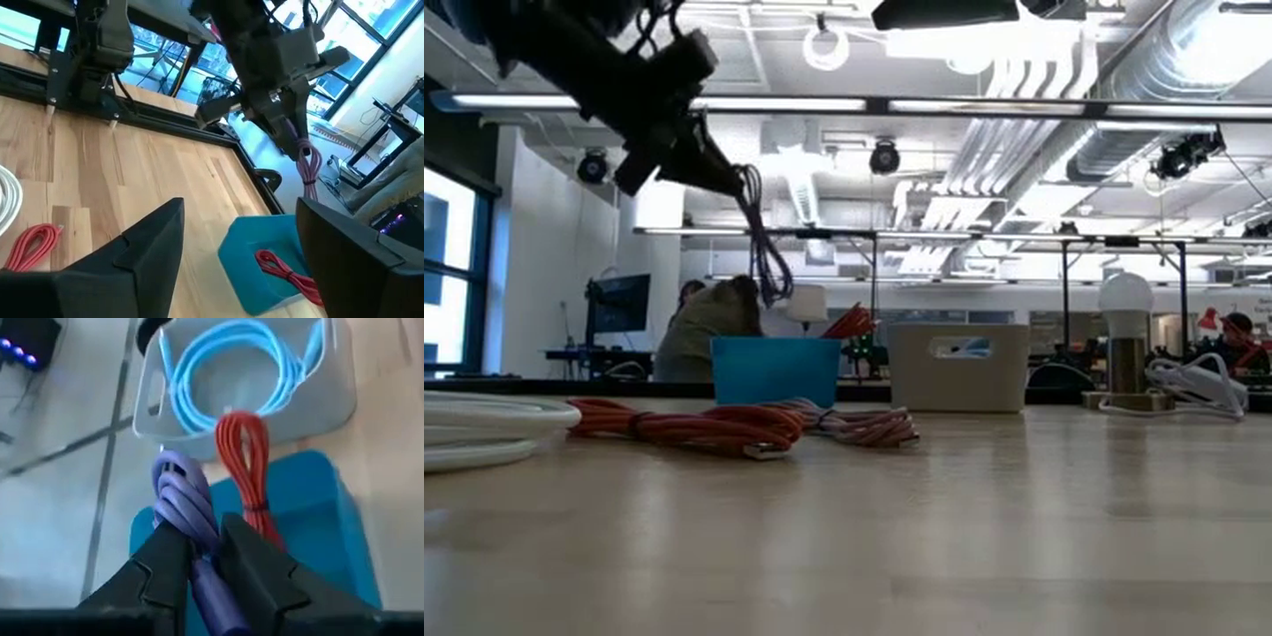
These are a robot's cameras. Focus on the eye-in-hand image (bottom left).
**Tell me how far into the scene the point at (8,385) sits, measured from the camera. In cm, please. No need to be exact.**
346 cm

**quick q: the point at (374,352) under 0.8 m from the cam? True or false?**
True

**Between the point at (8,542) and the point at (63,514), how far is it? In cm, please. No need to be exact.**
61 cm

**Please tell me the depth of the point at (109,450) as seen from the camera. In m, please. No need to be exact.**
2.08 m

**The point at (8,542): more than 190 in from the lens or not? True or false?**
False

